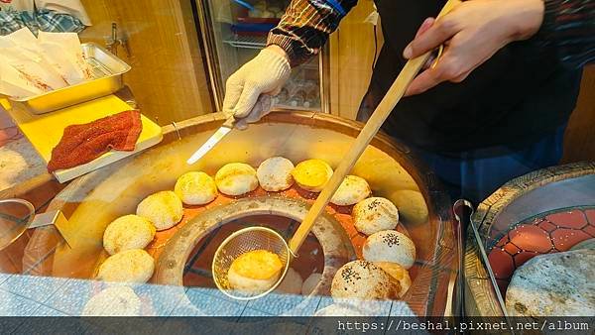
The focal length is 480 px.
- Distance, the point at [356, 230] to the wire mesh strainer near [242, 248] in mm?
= 217
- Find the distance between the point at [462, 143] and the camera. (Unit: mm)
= 880
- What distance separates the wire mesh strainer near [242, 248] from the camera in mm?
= 763
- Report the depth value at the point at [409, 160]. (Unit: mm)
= 816
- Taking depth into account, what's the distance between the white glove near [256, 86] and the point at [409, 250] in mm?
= 392
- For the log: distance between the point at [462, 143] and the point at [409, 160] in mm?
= 134
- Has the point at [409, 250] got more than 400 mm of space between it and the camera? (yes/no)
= Yes.
